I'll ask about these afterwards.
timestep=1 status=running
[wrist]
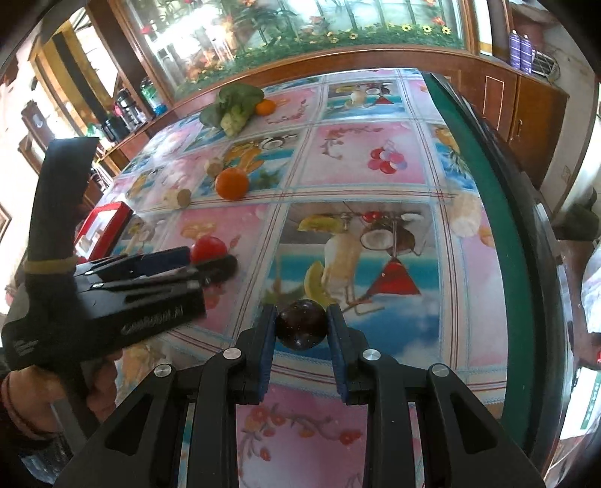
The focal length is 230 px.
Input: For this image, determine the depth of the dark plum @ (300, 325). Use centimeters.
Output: In camera coordinates, the dark plum @ (300, 325) has a depth of 10.7 centimeters.
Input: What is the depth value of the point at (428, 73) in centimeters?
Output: Seen from the camera, the point at (428, 73) lies at a depth of 30.4 centimeters.
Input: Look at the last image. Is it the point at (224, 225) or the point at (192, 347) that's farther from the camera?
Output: Of the point at (224, 225) and the point at (192, 347), the more distant from the viewpoint is the point at (224, 225).
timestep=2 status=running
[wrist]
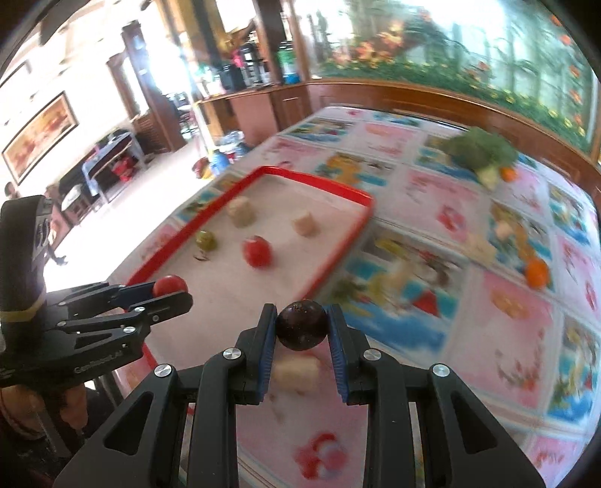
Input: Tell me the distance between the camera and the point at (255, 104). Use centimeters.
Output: Relative to the camera, the point at (255, 104) sits at a depth of 130.2 centimeters.
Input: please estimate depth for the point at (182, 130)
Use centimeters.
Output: The camera sees the point at (182, 130) at a depth of 317.4 centimeters.
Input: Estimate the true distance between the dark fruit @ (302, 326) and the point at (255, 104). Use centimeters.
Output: The estimated distance from the point at (255, 104) to the dark fruit @ (302, 326) is 158.8 centimeters.
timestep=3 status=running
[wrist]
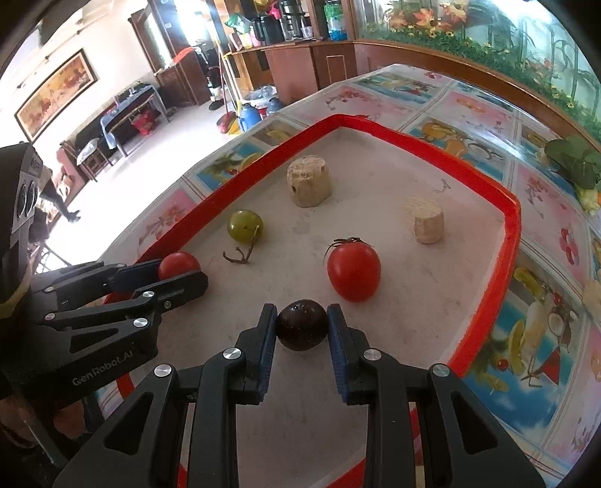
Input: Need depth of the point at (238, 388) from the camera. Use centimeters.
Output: The camera is separated from the point at (238, 388) by 6.5 centimeters.
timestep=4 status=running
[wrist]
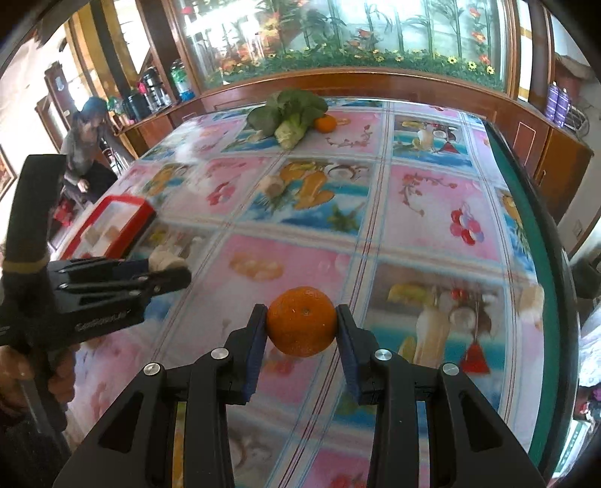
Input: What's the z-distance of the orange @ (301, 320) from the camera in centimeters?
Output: Seen from the camera, the orange @ (301, 320) lies at a depth of 10.2 centimeters.
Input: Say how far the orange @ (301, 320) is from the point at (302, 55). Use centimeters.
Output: The distance of the orange @ (301, 320) from the point at (302, 55) is about 125.2 centimeters.
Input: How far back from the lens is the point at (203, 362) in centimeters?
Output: The point at (203, 362) lies at roughly 7.1 centimeters from the camera.
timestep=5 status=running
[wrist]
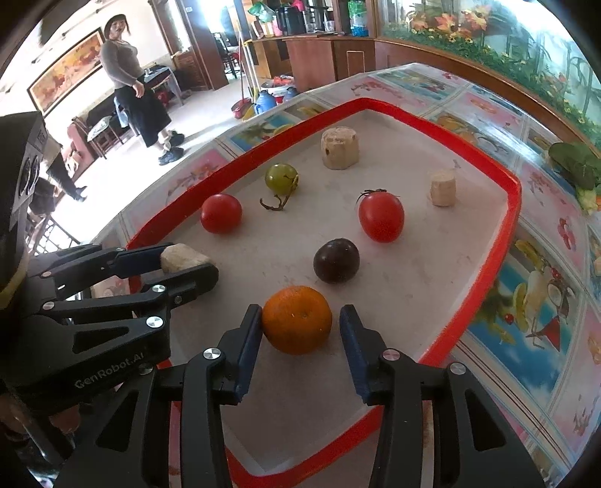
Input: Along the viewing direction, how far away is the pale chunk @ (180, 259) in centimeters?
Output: Judging by eye, the pale chunk @ (180, 259) is 13.6 centimeters from the camera.
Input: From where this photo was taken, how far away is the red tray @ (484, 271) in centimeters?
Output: Relative to the camera, the red tray @ (484, 271) sits at a depth of 10.4 centimeters.
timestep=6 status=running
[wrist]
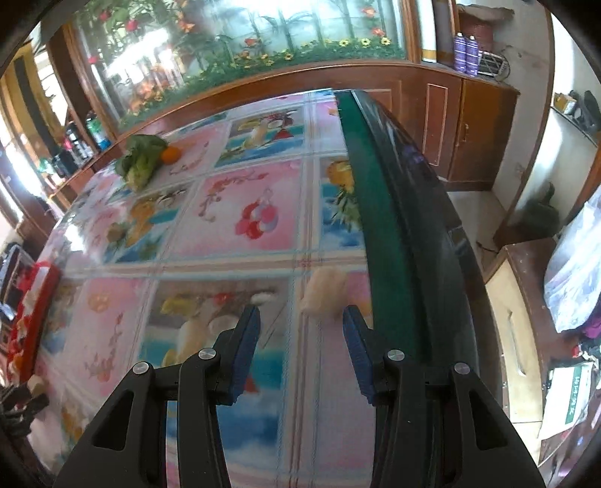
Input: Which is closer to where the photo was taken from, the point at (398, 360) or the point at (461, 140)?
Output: Comparing how far the point at (398, 360) and the point at (461, 140) are from the camera, the nearer is the point at (398, 360).
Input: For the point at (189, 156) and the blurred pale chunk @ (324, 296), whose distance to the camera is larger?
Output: Ranking the point at (189, 156) and the blurred pale chunk @ (324, 296) by depth, the farther comes out as the point at (189, 156).
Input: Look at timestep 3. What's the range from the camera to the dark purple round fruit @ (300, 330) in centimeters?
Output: The camera depth at the dark purple round fruit @ (300, 330) is 10.6 centimeters.
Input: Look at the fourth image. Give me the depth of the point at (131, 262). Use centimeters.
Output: The camera is separated from the point at (131, 262) by 16.5 centimeters.
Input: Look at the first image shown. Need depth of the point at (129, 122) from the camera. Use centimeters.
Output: The point at (129, 122) sits 123.2 centimeters from the camera.
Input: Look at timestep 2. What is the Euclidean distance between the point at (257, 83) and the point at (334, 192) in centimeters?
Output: The segment joining the point at (257, 83) and the point at (334, 192) has a length of 159.0 centimeters.
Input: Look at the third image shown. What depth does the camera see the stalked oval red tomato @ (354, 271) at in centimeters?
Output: The range from the camera to the stalked oval red tomato @ (354, 271) is 11.8 centimeters.
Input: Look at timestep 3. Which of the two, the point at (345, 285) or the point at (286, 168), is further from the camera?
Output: Between the point at (345, 285) and the point at (286, 168), the object deeper in the scene is the point at (286, 168).
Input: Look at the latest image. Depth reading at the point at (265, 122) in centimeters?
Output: From the lens, the point at (265, 122) is about 31.4 centimeters away.
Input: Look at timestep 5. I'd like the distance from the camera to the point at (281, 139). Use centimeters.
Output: Looking through the camera, the point at (281, 139) is about 19.6 centimeters away.
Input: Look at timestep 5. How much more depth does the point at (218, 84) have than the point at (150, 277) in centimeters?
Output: The difference in camera distance, the point at (218, 84) minus the point at (150, 277), is 252.3 centimeters.
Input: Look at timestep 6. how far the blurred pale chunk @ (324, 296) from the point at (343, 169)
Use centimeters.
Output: In the real scene, the blurred pale chunk @ (324, 296) and the point at (343, 169) are separated by 14.4 centimeters, point to point.
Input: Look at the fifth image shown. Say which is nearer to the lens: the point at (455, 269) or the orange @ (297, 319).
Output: For the point at (455, 269) versus the orange @ (297, 319), closer to the camera is the orange @ (297, 319).
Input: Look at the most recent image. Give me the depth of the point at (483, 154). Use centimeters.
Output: Relative to the camera, the point at (483, 154) sits at a depth of 87.9 centimeters.
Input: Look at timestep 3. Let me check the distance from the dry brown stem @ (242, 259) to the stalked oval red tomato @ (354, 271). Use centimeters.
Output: A straight line from the dry brown stem @ (242, 259) to the stalked oval red tomato @ (354, 271) would be 8.3 centimeters long.
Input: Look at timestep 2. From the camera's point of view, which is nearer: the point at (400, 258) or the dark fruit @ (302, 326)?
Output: Out of the point at (400, 258) and the dark fruit @ (302, 326), closest to the camera is the dark fruit @ (302, 326).
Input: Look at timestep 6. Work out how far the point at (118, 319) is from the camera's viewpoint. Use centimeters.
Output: In camera coordinates, the point at (118, 319) has a depth of 16.2 centimeters.
